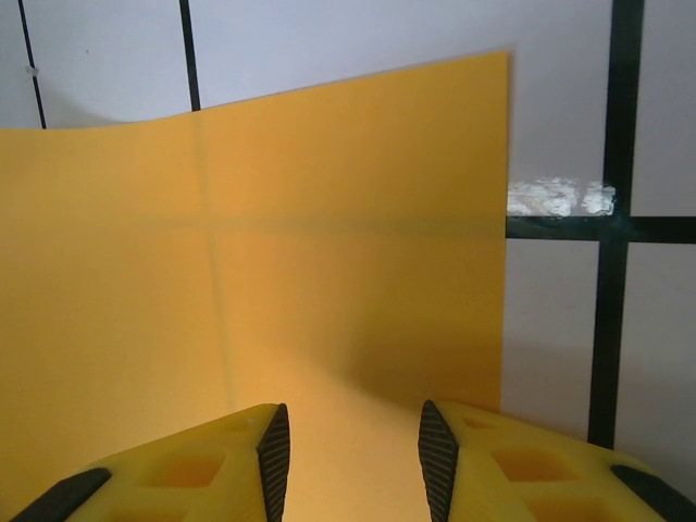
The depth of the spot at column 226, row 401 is 5.3 in.
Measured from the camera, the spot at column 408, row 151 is 3.3 in away.
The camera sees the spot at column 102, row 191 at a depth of 6.0 in.
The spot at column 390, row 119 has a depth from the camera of 3.3 in.
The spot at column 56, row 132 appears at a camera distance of 6.6 in.
